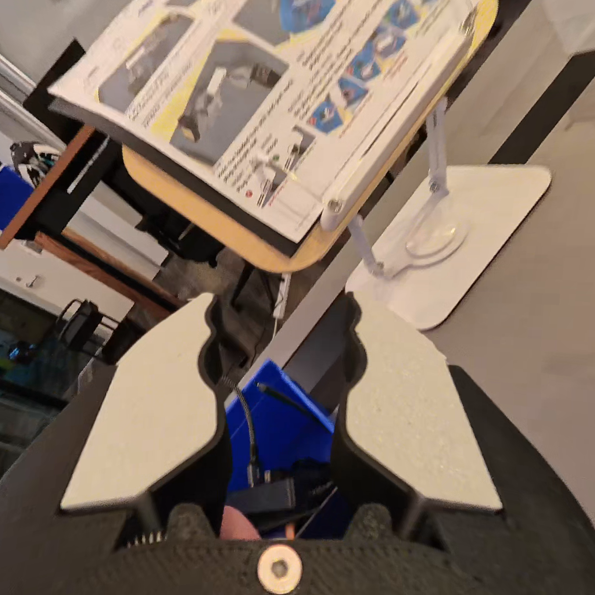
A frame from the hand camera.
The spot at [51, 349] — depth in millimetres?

4469 mm

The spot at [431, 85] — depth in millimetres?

315 mm

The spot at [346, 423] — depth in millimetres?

74 mm

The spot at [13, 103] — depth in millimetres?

3185 mm

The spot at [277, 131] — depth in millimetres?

339 mm

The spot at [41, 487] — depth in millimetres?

59 mm

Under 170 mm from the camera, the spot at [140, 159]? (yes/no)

no

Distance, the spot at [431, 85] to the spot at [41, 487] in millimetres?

366 mm

